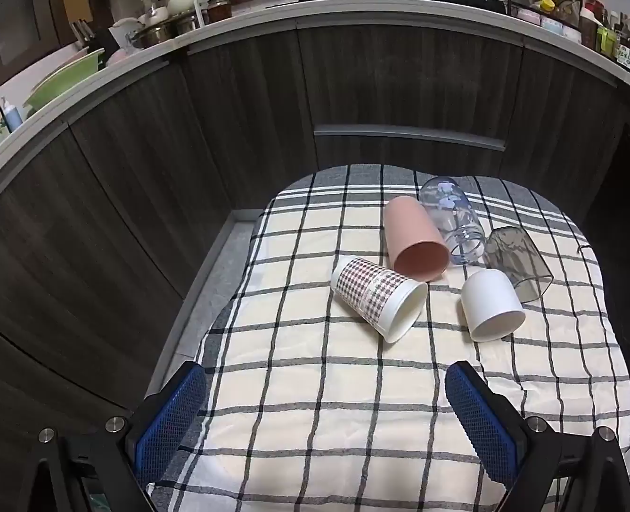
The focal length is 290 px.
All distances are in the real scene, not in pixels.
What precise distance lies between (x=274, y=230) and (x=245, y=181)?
2.184ft

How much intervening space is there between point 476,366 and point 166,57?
1030mm

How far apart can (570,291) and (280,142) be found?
878 mm

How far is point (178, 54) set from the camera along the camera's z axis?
0.67m

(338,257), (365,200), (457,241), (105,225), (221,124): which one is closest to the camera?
(457,241)

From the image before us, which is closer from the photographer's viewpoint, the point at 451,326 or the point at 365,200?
the point at 451,326

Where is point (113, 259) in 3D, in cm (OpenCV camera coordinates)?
(-49.9, -0.3, 59.1)

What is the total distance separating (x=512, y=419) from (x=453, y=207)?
33.7 centimetres

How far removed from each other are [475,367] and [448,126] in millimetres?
715

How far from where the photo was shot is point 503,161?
2.446ft

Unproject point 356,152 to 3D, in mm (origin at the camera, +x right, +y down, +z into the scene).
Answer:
(129, -330, 867)

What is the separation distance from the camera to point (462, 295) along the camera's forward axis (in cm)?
30.4

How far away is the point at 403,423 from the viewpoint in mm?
245

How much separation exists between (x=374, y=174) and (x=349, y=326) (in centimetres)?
32.3

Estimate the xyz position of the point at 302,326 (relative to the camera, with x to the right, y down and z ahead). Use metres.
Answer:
(-0.015, 0.083, 0.339)

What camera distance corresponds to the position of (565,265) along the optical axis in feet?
1.10

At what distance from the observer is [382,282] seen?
0.29 metres

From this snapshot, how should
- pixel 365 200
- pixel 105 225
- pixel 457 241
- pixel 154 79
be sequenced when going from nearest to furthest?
pixel 457 241 < pixel 365 200 < pixel 105 225 < pixel 154 79

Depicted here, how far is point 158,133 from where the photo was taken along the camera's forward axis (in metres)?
0.69

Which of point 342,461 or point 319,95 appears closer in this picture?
point 342,461

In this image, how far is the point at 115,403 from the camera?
55.7 cm

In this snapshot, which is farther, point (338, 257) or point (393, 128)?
point (393, 128)

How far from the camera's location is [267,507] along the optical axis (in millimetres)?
200
